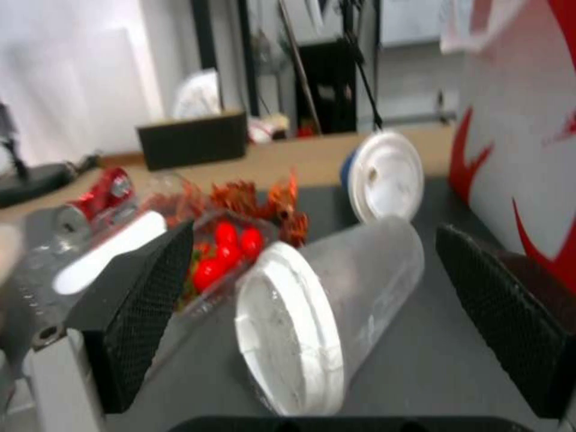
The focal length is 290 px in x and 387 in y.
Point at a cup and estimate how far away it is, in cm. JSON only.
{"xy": [317, 305], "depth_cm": 15.9}
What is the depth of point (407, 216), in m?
0.345
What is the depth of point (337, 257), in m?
0.194
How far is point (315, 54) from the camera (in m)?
2.421
